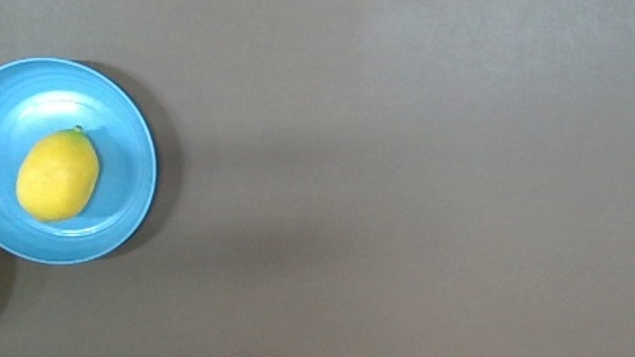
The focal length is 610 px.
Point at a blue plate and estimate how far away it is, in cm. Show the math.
Position in the image: (32, 98)
Edges: (51, 58), (51, 263)
Apparent size = 263 - 58 = 205 px
Real size ≈ 20.0 cm
Depth = focal length · real size / apparent size = 610 · 20.0 / 205 = 59.5 cm
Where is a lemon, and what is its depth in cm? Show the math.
Position in the image: (60, 172)
Edges: (39, 141), (76, 214)
Apparent size = √((76 - 39)² + (214 - 141)²) = 82 px
Real size ≈ 7.4 cm
Depth = focal length · real size / apparent size = 610 · 7.4 / 82 = 55.0 cm
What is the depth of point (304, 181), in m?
0.61
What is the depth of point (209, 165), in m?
0.61
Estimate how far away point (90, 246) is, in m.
0.60
